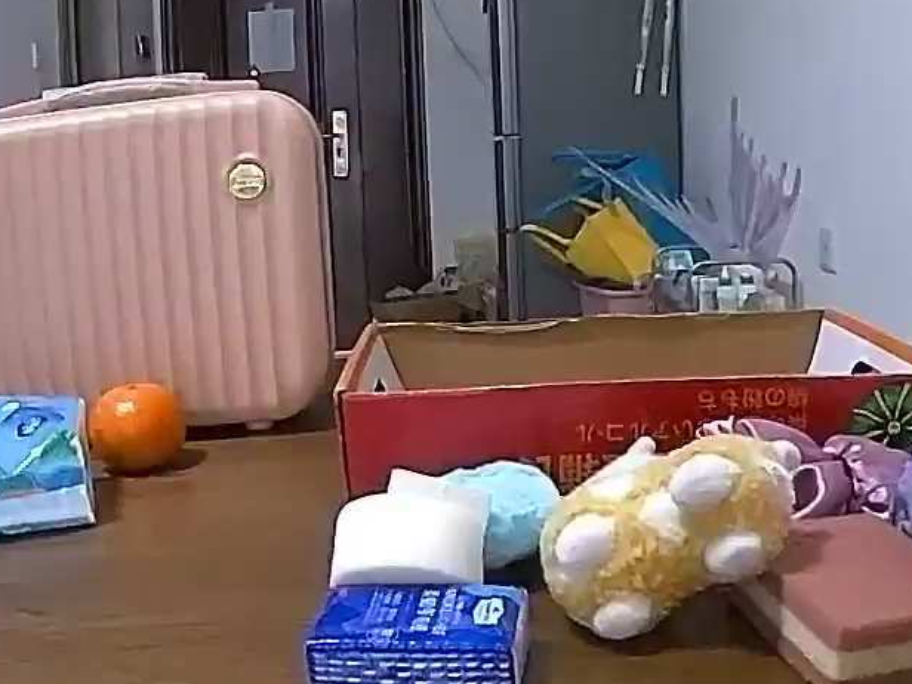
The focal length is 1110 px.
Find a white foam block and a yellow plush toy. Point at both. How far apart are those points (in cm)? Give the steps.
White foam block: pixel (407, 536), depth ≈ 42.3 cm
Yellow plush toy: pixel (666, 529), depth ≈ 40.7 cm
Difference in the image plane ≈ 9.7 cm
Depth difference = 42.3 - 40.7 = 1.6 cm
Distance = sqrt(difference in the image plane^2 + depth difference^2) = sqrt(9.7^2 + 1.6^2) = 9.8 cm
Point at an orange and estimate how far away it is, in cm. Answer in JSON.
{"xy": [138, 425], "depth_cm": 67.0}
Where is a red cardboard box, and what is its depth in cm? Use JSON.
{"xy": [649, 393], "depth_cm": 55.3}
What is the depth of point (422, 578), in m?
0.420
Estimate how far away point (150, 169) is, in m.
0.692
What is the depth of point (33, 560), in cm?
53.9
